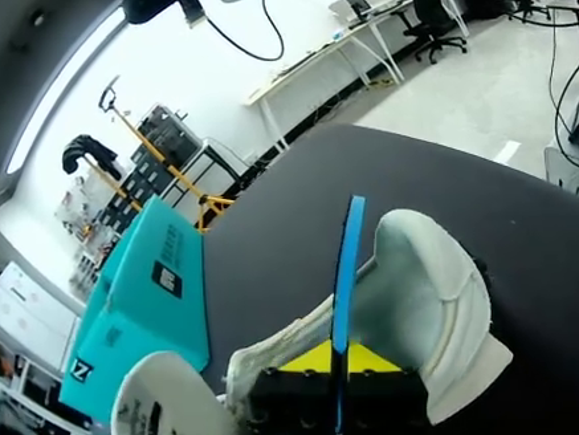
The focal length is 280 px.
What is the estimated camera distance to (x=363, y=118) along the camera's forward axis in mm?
2448

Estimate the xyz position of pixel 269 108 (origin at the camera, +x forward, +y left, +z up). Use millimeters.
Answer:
(2894, 246, 1191)

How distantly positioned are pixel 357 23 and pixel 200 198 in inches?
96.24

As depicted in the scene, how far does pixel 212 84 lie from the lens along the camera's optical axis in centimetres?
262.8

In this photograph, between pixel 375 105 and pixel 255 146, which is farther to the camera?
pixel 255 146

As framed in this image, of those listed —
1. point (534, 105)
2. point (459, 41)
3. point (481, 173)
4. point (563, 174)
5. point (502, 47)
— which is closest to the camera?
point (481, 173)

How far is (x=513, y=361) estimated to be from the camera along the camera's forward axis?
0.116 m

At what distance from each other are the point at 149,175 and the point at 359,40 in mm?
2606

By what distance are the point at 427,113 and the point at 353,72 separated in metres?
1.541

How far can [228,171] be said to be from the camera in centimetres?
288.4

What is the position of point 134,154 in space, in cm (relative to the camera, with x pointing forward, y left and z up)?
(241.8, 155.2, 64.1)

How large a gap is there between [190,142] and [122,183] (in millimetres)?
762

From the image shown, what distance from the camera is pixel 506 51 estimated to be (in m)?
1.717

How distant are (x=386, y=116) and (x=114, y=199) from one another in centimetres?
266.9

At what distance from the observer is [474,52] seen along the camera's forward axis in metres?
2.049

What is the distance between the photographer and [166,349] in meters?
0.295

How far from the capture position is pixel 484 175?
0.761ft

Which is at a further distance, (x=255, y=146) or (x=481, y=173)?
(x=255, y=146)

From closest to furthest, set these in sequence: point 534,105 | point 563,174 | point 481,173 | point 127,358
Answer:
point 481,173, point 127,358, point 563,174, point 534,105

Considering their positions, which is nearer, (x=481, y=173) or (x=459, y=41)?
(x=481, y=173)

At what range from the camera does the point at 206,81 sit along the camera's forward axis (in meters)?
2.599

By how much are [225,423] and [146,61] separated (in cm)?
321.3

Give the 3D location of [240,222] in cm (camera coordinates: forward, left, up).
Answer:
(55.2, 9.8, -0.8)
